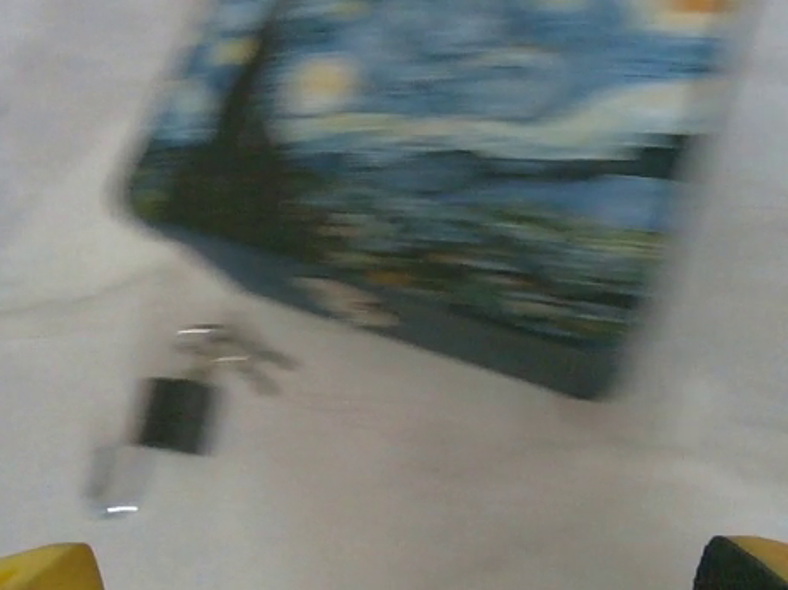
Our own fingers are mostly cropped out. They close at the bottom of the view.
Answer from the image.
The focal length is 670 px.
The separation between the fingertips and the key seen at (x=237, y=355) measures 195 millimeters.
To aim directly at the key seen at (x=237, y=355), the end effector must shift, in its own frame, down.
